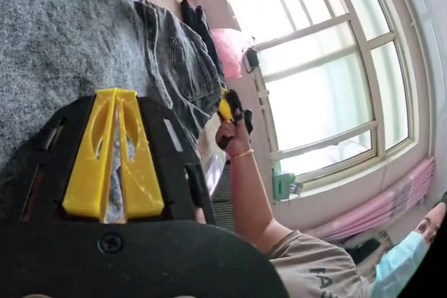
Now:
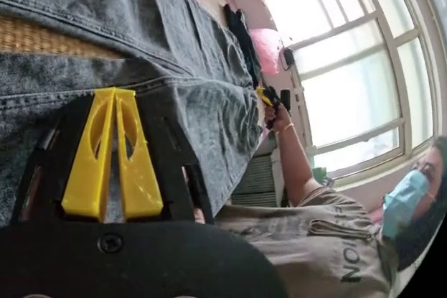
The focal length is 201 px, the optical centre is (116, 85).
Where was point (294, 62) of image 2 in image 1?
[258, 63]
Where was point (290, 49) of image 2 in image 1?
[254, 50]
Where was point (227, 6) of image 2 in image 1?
[184, 2]
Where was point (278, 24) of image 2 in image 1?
[241, 23]
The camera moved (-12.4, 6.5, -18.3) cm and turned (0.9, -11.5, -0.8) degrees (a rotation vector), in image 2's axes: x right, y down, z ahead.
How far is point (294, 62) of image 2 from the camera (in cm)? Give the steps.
In image 1: (258, 63)
Lens distortion: too large to triangulate
Depth ≈ 128.0 cm
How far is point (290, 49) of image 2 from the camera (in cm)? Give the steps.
In image 1: (254, 50)
Lens distortion: too large to triangulate
Depth ≈ 131.3 cm
